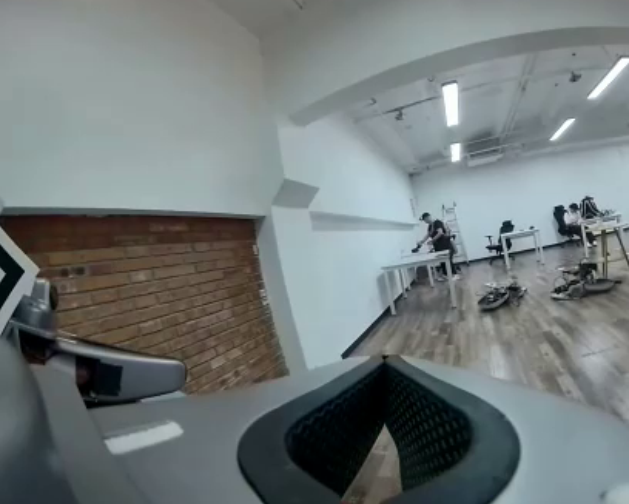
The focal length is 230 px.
Which is the more distant of the spot at pixel (529, 221) and the spot at pixel (566, 85)?

Farther: the spot at pixel (529, 221)

I want to know how far the spot at pixel (415, 79) is from the camera.

Roughly 4.0 ft.

Could you estimate how far the spot at pixel (481, 342) is from the camera?

Depth: 5.3 ft.

Length of the straight line joining the spot at pixel (481, 342) and the spot at pixel (478, 204)?

Just about 15.5 ft.

How far is the spot at pixel (478, 204) from where the picture was taken?

I'd estimate 15.9 ft.

Looking at this photo, what's the depth of the spot at pixel (275, 250)?

Around 5.2 ft.

Is the spot at pixel (210, 213) more than 3 ft from where the picture was taken?

Yes.

